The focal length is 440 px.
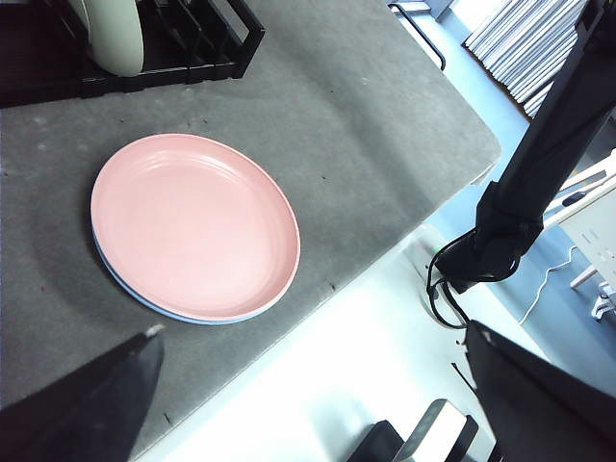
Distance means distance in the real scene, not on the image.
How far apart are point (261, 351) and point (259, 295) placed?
5.4 cm

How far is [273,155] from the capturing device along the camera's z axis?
0.564m

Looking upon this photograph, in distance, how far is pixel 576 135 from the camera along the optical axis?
436mm

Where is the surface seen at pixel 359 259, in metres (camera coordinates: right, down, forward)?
(0.055, 0.035, 0.549)

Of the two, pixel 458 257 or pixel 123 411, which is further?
pixel 458 257

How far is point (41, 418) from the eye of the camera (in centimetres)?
7.8

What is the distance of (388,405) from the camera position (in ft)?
1.514

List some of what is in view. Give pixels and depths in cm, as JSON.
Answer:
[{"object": "pink plate", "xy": [192, 224], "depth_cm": 44.1}]

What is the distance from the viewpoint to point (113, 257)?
0.370 metres

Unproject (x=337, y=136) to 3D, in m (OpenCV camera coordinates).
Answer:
(0.033, -0.143, 0.655)

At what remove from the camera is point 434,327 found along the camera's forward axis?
555 mm

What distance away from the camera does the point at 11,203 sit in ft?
1.206

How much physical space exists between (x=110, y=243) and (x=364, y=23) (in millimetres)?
725

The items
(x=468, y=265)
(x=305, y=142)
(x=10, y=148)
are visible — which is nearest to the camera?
(x=10, y=148)

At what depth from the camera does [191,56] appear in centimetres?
52.0

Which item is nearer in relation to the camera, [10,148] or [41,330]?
[41,330]

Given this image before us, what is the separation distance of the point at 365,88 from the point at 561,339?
2016mm

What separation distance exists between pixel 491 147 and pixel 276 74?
1.633 feet
